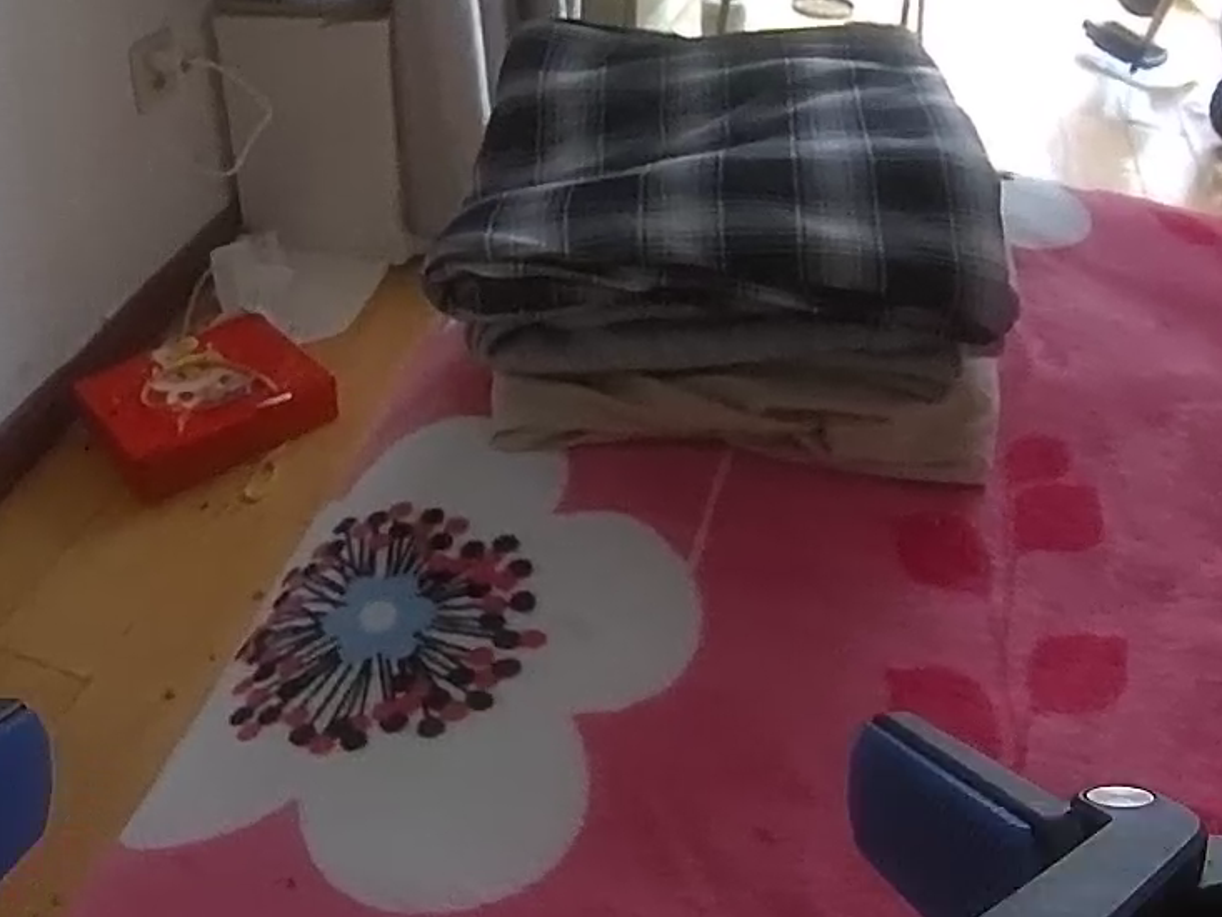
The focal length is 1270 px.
From what you can see, is the red box at (225, 390) narrow enough to fit between fingers opened to 30 centimetres? Yes.
To be centred horizontally in the shot, must the red box at (225, 390) move to the right or to the left? right
